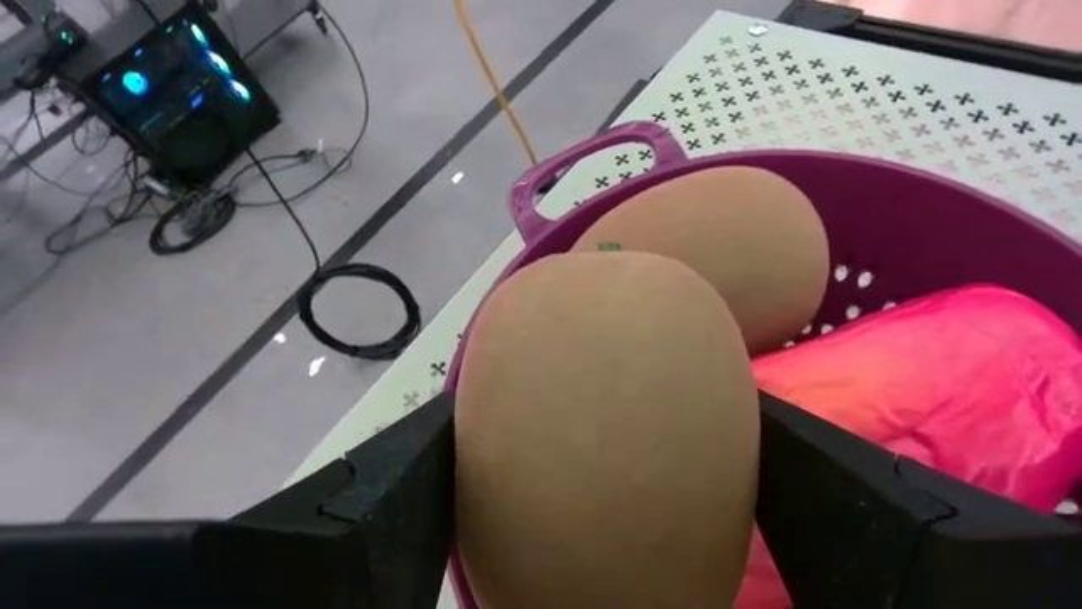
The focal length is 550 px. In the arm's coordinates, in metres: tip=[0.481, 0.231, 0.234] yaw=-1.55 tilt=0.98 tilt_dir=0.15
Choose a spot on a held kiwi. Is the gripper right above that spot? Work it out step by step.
Held kiwi: at (609, 440)
Spot straight below the gripper: (595, 405)
Error right in the image ~ 0.005 m
Error up in the image ~ -0.019 m
Image right, in the arm's axes = (cos(yaw), sin(yaw)) = (cos(-1.55), sin(-1.55)) = (0.021, -1.000)
Image up, in the arm's axes = (-sin(yaw), cos(yaw)) = (1.000, 0.021)
Move = error right * image right + error up * image up = 0.005 * (0.021, -1.000) + (-0.019) * (1.000, 0.021) = (-0.019, -0.005) m
New position = tip + move = (0.481, 0.231) + (-0.019, -0.005) = (0.462, 0.226) m
Length of the move = sqrt((-0.019)**2 + (-0.005)**2) = 0.01965 m
Lined up (within 0.02 m)? 0.01965 < 0.02, so yes
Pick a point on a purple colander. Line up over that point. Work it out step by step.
Purple colander: at (947, 202)
Spot straight below the gripper: (595, 405)
Error right in the image ~ 0.088 m
Error up in the image ~ 0.050 m
Image right, in the arm's axes = (cos(yaw), sin(yaw)) = (cos(-1.55), sin(-1.55)) = (0.021, -1.000)
Image up, in the arm's axes = (-sin(yaw), cos(yaw)) = (1.000, 0.021)
Move = error right * image right + error up * image up = 0.088 * (0.021, -1.000) + 0.050 * (1.000, 0.021) = (0.052, -0.087) m
New position = tip + move = (0.481, 0.231) + (0.052, -0.087) = (0.533, 0.144) m
Length of the move = sqrt(0.052**2 + (-0.087)**2) = 0.101 m
Lined up to begin with (within 0.02 m)? 0.101 >= 0.02, so no
